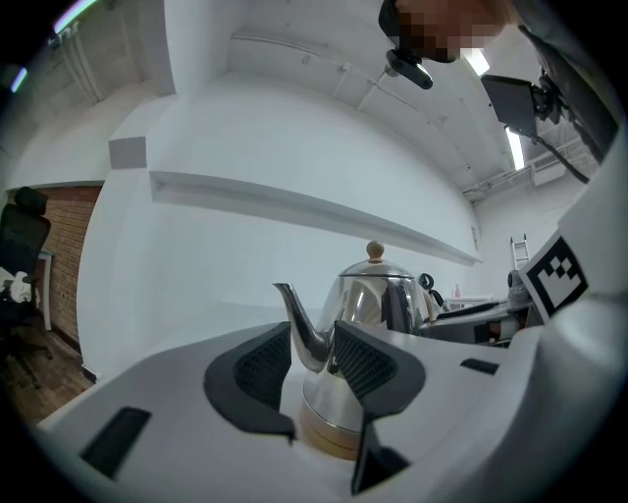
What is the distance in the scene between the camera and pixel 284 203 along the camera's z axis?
99.0 centimetres

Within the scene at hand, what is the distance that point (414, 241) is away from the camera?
4.784 ft

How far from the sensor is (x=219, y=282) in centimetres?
77.0

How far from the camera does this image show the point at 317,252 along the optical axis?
1.026m

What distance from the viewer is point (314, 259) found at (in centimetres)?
101.1

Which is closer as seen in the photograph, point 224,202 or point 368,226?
point 224,202

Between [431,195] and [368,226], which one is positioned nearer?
[368,226]

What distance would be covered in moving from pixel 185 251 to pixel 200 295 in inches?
10.72

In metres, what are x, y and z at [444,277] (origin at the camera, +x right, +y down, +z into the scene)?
(1.782, 0.358, 1.640)

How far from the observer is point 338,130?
1.166m

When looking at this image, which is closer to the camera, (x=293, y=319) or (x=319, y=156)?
(x=293, y=319)

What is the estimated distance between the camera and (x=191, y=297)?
0.694m

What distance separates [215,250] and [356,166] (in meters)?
1.243

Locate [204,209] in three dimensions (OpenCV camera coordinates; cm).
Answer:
(-69.6, -26.5, 79.7)

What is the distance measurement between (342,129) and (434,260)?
6.088ft

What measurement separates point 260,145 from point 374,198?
951mm

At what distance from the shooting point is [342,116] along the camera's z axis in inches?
49.28
